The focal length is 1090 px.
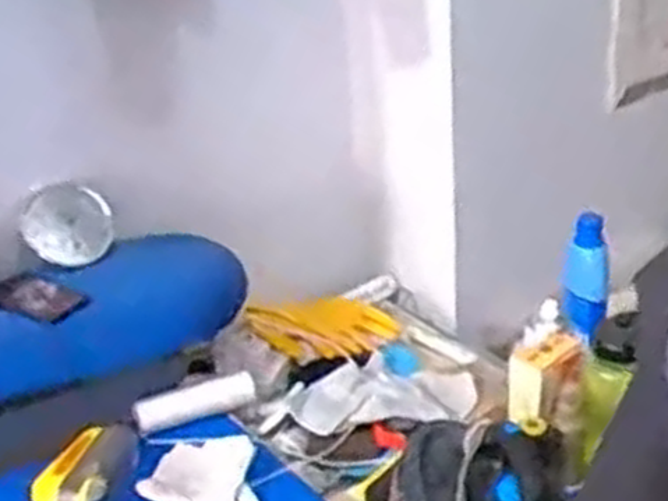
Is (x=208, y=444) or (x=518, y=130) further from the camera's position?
(x=518, y=130)

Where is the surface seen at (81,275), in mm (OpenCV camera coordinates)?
(-320, 32, 1381)

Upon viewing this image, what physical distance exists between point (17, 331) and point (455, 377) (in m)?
0.608

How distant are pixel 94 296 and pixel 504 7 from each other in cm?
69.3

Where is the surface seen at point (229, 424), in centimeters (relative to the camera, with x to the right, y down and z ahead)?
(-13.5, 22.5, 139.3)

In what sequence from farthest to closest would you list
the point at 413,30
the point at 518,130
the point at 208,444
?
1. the point at 518,130
2. the point at 413,30
3. the point at 208,444

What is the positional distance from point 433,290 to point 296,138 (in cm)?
33.6

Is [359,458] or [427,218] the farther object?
[427,218]

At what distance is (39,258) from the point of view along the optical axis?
1.407 metres

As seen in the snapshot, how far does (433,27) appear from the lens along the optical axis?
1517mm

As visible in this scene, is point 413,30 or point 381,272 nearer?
point 413,30

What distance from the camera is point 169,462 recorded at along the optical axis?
52.78 inches

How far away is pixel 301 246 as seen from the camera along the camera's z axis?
1.771 m

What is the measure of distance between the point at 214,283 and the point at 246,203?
37.1cm

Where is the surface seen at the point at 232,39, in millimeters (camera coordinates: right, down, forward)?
(-142, -291, 1537)

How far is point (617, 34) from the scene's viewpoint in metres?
1.701

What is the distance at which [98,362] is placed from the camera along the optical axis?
137.6 centimetres

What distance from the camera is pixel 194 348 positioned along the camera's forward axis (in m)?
1.414

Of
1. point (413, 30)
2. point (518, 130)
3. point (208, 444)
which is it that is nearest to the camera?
point (208, 444)

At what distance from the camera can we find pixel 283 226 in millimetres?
1760

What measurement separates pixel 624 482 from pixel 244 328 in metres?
1.251

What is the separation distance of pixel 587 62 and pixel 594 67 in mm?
18

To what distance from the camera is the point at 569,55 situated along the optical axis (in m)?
1.666
